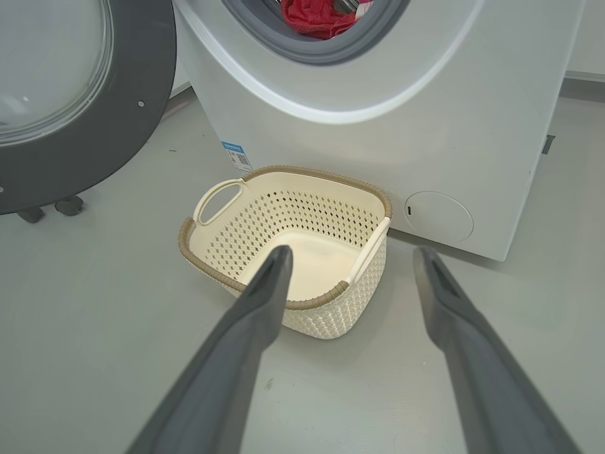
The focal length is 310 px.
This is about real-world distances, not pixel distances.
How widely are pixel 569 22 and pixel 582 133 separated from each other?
597mm

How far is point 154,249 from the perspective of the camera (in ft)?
2.40

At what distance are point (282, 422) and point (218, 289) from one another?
0.918ft

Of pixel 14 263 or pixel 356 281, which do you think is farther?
pixel 14 263

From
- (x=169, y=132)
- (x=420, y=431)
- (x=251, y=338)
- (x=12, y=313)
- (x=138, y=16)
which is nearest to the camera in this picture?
(x=251, y=338)

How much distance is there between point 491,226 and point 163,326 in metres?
0.57

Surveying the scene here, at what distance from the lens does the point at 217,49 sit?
0.53 metres

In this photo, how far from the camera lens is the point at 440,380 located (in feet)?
1.19

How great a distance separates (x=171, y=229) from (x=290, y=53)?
1.638 feet

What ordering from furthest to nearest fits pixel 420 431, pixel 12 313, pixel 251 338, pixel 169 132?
pixel 169 132, pixel 12 313, pixel 420 431, pixel 251 338

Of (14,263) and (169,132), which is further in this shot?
(169,132)

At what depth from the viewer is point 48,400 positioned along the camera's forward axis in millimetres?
500

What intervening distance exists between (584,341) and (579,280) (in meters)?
0.10

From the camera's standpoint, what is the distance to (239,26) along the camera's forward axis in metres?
0.48

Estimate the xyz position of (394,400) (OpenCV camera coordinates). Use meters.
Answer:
(0.115, 0.220, 0.362)

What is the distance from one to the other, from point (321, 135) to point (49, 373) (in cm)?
61.1

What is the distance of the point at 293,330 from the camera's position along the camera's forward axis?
1.495ft

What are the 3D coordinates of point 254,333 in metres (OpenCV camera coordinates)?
(-0.012, 0.027, 0.078)

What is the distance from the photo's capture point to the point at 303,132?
51.7 centimetres

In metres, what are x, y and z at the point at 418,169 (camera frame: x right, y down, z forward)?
(0.165, -0.083, 0.429)

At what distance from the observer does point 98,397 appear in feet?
1.58

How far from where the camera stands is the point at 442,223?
46.5 cm

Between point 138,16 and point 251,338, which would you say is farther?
point 138,16
